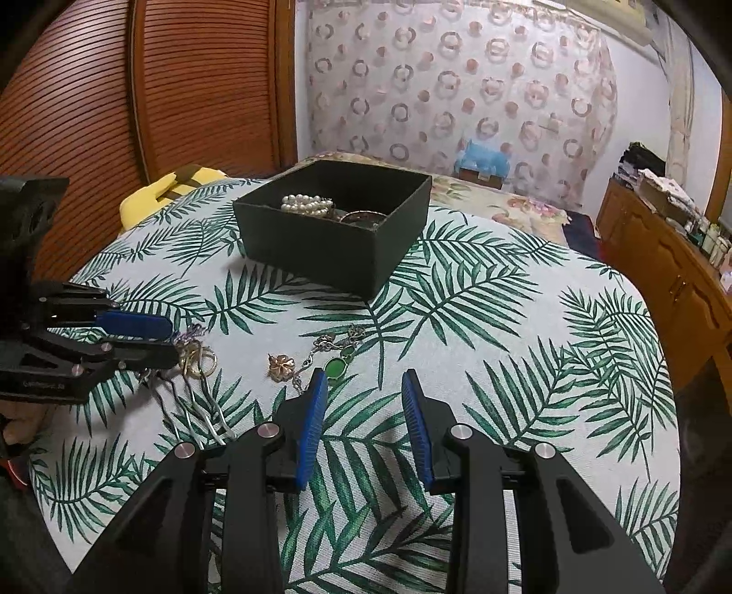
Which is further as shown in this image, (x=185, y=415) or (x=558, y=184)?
(x=558, y=184)

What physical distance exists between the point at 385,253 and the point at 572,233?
3.838ft

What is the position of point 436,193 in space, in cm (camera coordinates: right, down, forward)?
(30.0, -48.1, 109.1)

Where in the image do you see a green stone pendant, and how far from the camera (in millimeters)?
(335, 366), 161 millimeters

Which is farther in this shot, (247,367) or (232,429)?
(247,367)

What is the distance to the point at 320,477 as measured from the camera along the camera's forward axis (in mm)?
115

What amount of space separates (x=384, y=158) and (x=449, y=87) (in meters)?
0.773

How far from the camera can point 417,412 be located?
91mm

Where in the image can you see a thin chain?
(330, 343)

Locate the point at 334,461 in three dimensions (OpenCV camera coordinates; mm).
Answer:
(-14, 74, 121)

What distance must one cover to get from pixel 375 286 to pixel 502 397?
0.109 metres

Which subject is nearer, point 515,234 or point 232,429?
point 232,429

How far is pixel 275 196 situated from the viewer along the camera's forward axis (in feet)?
0.785

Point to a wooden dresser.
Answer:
[663, 273]

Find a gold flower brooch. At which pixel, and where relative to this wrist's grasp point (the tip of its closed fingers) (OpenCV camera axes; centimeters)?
[280, 366], offset (-4.9, -0.3, 2.5)

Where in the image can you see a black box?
(320, 256)

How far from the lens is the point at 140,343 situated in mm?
126

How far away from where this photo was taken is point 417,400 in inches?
3.81

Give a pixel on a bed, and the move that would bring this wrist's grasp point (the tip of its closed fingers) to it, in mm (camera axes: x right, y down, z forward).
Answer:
[502,200], offset (619, -524, 966)

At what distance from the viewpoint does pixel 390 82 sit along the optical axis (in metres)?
1.534

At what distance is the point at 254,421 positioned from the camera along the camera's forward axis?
0.439ft

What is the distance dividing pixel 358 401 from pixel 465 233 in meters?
0.209

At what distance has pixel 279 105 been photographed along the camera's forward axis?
1.078 metres
